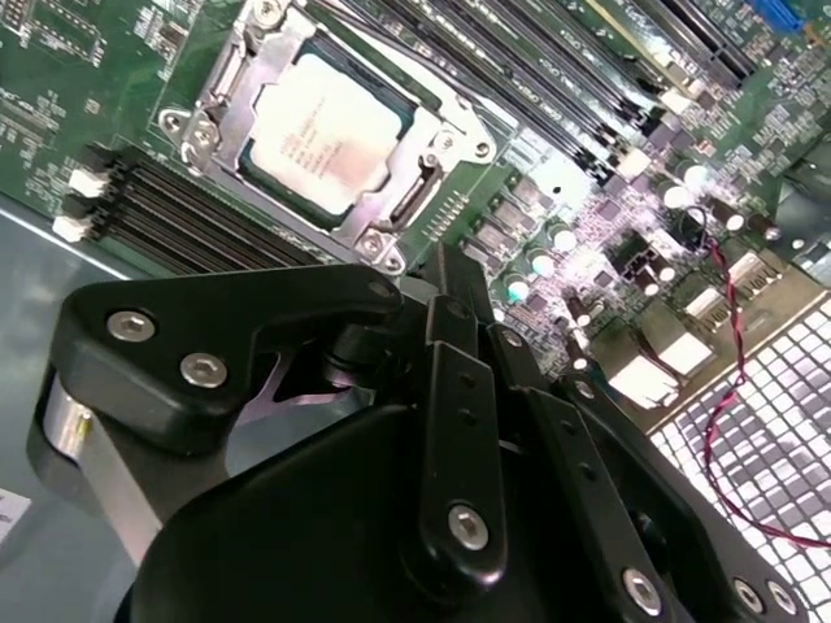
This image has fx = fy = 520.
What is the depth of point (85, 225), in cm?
18.5
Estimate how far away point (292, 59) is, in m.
0.163
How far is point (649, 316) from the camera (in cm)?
20.9
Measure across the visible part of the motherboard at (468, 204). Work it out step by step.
Physical size ≈ 28.6 cm
Edges: (25, 204), (777, 204)
Size in the image = 777 − 25 = 752 px
